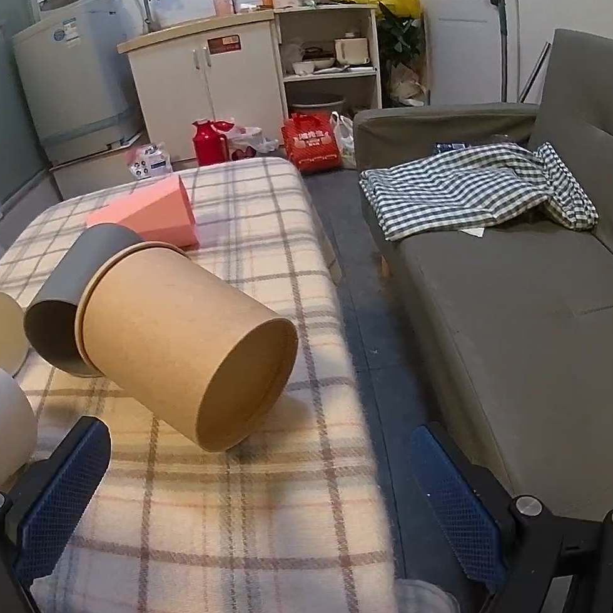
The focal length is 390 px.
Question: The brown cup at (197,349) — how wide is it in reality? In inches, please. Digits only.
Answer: 2.8

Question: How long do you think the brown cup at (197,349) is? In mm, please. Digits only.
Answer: 117

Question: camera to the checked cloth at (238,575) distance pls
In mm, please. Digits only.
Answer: 142

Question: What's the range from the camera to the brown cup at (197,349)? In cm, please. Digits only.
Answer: 15.4

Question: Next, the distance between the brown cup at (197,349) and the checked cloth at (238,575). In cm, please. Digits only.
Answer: 10.4

